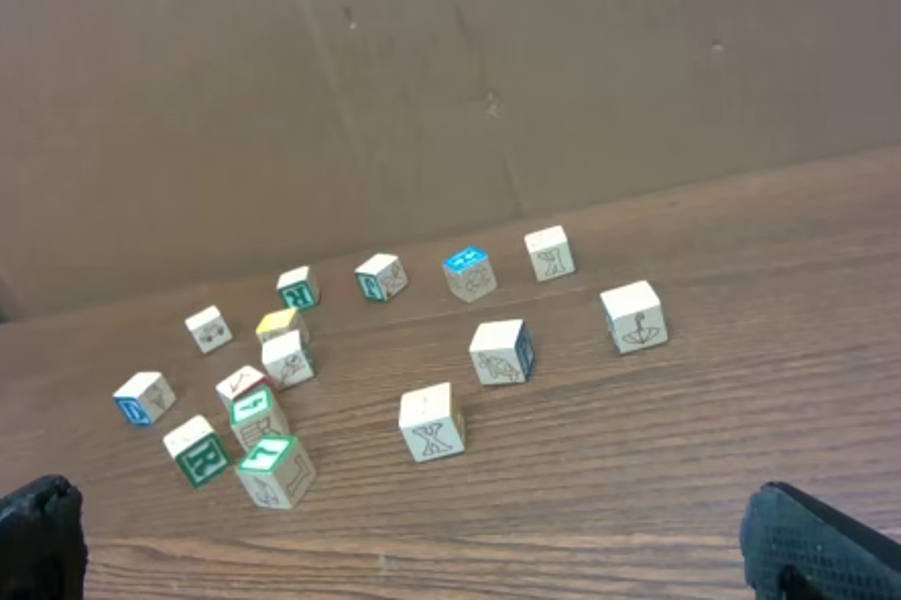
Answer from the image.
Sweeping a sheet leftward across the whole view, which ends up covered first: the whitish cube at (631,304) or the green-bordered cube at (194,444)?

the whitish cube

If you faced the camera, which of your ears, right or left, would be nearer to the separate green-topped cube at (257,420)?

right

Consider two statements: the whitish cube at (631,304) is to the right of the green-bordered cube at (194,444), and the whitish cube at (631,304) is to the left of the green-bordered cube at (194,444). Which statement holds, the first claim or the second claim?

the first claim

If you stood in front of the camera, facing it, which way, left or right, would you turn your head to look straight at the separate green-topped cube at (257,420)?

right

